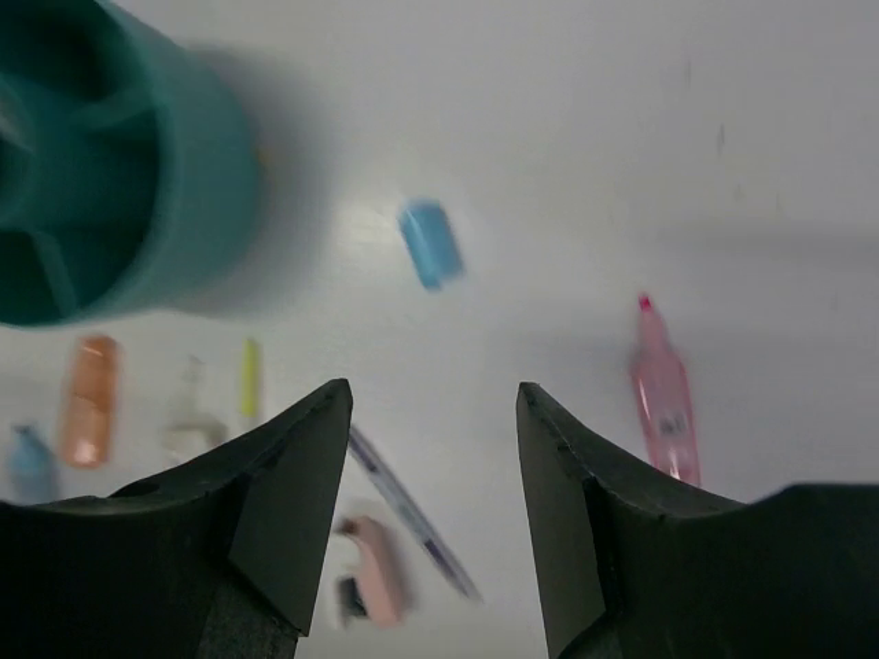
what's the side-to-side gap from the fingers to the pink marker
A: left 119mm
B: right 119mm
B
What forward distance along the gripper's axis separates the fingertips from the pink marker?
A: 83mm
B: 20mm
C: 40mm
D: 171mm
A
